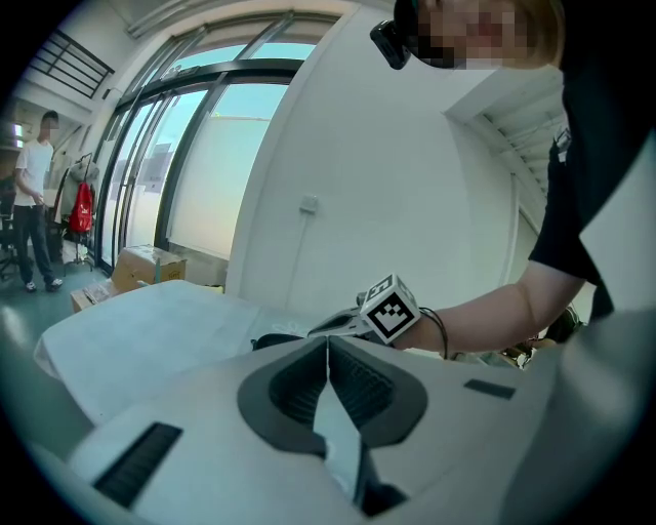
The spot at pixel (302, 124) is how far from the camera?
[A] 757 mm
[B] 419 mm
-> A
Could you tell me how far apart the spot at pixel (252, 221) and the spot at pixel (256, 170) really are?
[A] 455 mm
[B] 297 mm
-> B
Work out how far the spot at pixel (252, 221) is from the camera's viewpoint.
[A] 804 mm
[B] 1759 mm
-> A
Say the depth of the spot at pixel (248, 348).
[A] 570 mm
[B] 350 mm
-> B
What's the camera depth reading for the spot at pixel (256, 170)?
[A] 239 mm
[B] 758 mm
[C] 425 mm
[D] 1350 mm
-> B
